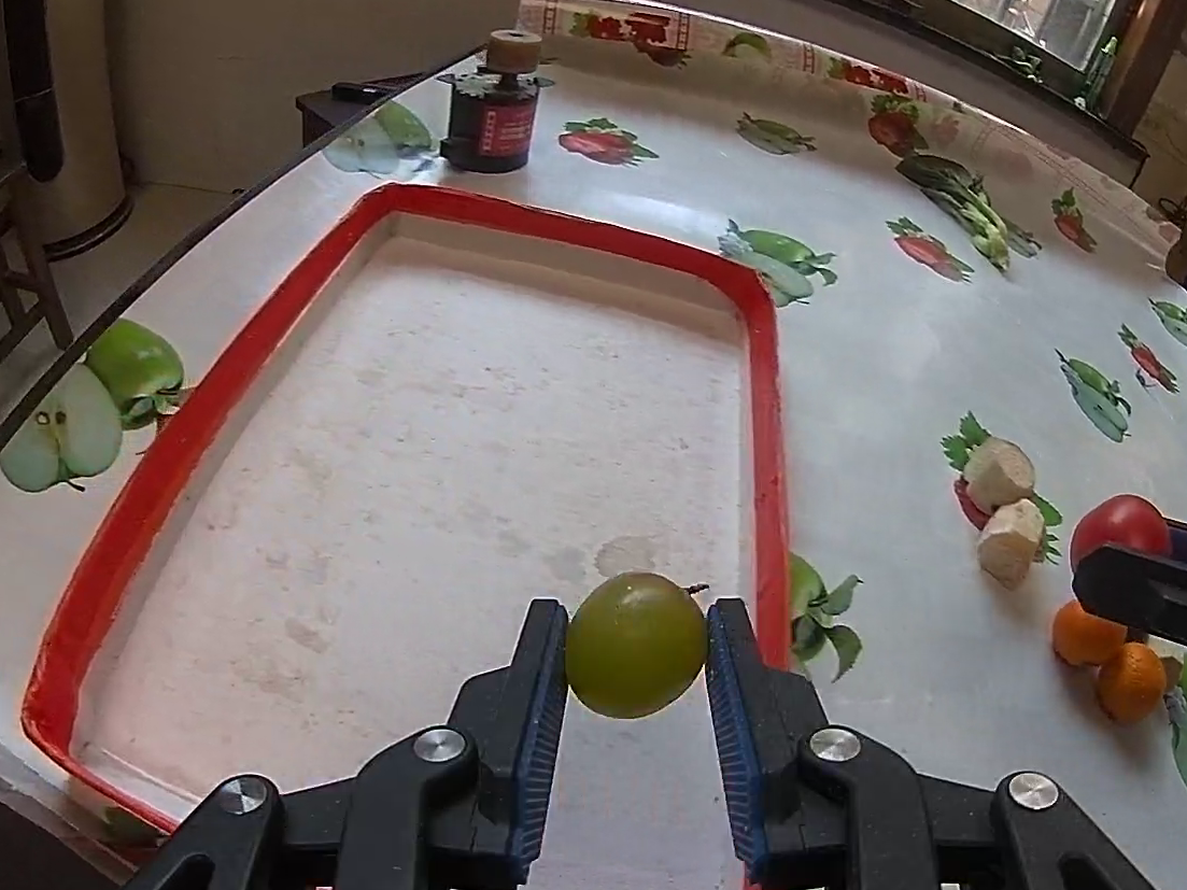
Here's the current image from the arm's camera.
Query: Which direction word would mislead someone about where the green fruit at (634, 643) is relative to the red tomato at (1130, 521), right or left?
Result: right
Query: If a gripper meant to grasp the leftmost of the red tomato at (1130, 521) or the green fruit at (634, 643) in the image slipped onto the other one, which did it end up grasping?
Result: the red tomato
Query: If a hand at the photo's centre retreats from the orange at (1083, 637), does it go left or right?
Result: left
